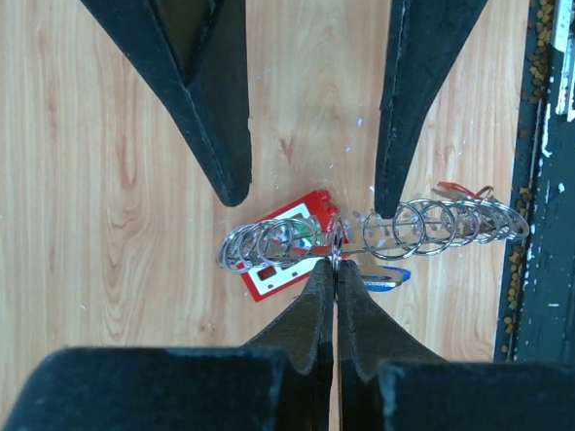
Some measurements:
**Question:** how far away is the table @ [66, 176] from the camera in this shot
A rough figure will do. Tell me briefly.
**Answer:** Approximately 449mm.

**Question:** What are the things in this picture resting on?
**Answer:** A light wood-look surface

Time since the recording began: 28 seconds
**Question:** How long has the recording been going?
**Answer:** 28 seconds

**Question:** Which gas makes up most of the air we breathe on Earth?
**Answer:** Nitrogen

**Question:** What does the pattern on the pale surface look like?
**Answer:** It has fine, streaky lines like wood grain, with a few darker knot-like spots.

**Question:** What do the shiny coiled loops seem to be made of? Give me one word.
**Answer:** Metal

